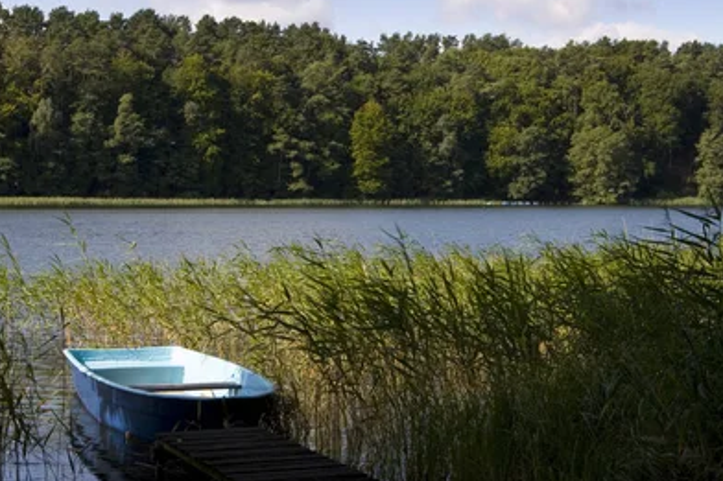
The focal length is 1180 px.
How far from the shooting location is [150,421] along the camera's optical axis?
29.2 ft

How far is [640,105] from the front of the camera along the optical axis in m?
76.7

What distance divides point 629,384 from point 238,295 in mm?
4695

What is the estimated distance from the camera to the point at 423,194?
76.2 m

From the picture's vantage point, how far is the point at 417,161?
76691mm

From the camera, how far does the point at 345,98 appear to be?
77858 millimetres

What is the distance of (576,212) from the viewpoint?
6282 centimetres

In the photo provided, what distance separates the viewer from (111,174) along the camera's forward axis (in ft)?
218

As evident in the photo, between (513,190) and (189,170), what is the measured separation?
21.0 m

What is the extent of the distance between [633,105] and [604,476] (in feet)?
244

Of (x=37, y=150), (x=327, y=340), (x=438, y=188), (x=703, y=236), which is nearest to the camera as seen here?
(x=703, y=236)

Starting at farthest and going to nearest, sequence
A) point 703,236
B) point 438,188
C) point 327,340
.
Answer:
1. point 438,188
2. point 327,340
3. point 703,236

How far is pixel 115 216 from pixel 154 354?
4257cm

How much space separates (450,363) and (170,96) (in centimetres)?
6552

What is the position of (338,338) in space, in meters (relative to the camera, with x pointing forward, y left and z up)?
(8.01, 0.16, -0.66)

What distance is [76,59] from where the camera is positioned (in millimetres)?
70279

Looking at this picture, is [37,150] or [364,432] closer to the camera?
[364,432]

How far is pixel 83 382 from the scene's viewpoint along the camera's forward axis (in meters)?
10.2

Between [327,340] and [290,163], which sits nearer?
[327,340]

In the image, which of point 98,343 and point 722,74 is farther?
point 722,74

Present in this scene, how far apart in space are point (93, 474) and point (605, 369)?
4071 mm

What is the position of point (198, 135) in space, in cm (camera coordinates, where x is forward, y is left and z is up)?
(6984, 976, 629)

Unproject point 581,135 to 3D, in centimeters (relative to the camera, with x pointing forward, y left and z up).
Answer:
(7505, -1389, 665)
